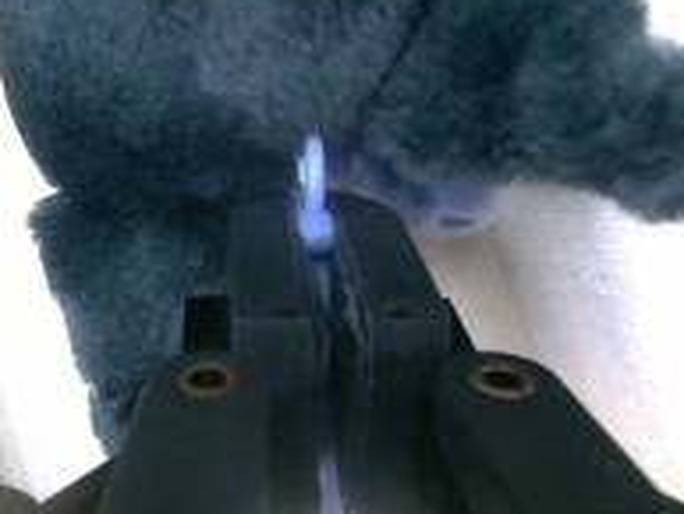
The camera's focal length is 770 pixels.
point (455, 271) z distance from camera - 0.13 meters.
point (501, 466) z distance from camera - 0.06 meters.
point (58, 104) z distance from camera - 0.10 meters.
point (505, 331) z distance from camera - 0.13 meters.
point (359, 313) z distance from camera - 0.08 meters.
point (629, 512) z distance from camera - 0.06 meters.
